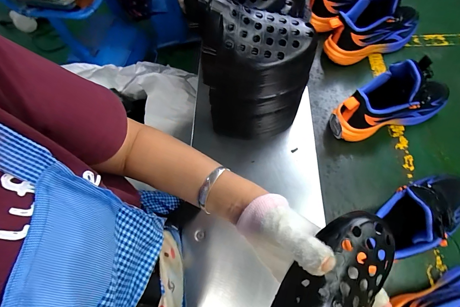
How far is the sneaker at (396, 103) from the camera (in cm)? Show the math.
Opposite edges: (329, 125), (449, 89)
True span across the view: about 23.3 cm
Span in pixels = sqrt((449 - 329)^2 + (125 - 89)^2) = 125 px
Focal length: about 250 px
Depth = focal length * true span / span in pixels = 250 * 23.3 / 125 = 46.6 cm
